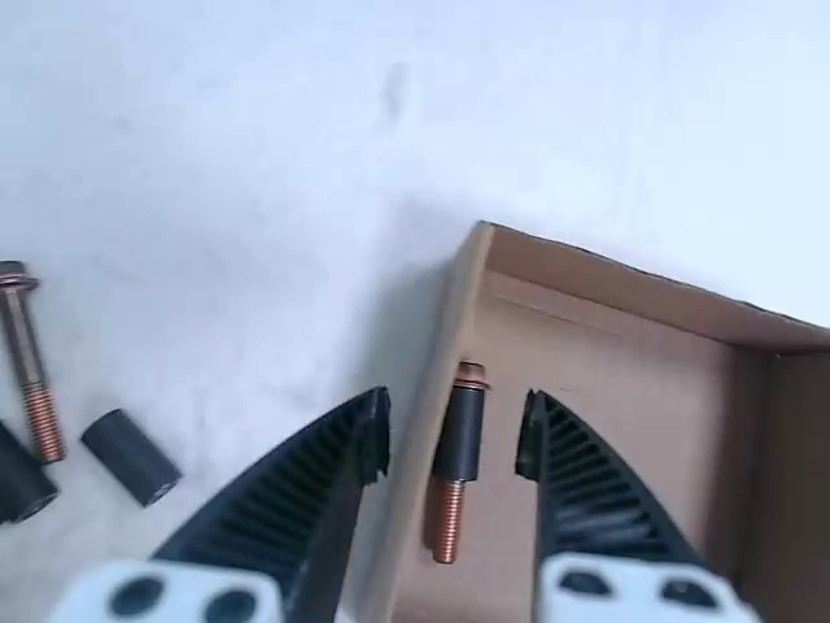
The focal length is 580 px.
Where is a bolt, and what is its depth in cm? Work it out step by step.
Pixel: (454, 467)
Endpoints: (444, 563), (468, 362)
Size in pixels = √((468 − 444)² + (563 − 362)²) = 202 px
Physical size ≈ 7.6 cm
Depth = focal length × physical size ÷ size in pixels = 580 × 7.6 ÷ 202 = 21.8 cm
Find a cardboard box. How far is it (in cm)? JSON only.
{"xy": [704, 386], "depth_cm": 25.2}
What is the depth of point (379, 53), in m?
0.25
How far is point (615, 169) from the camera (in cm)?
25.9
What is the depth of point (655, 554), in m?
0.08
